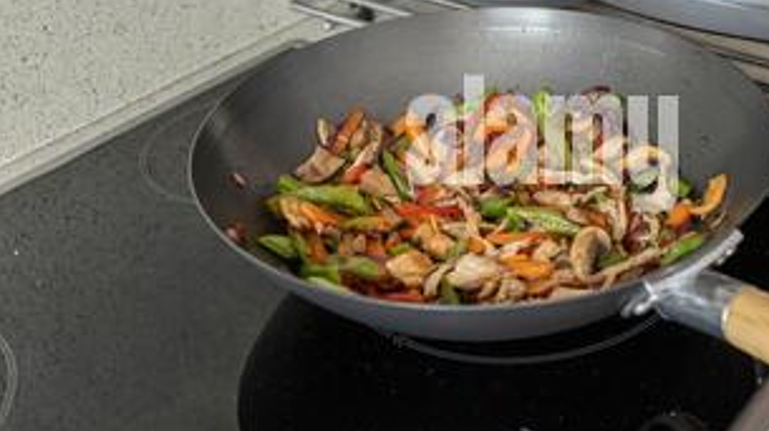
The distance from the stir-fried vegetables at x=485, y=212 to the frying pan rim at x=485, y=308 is 15.0 centimetres.
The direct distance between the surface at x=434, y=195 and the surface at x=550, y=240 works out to 8.0 centimetres.
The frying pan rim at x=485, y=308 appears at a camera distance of 75.4 centimetres.
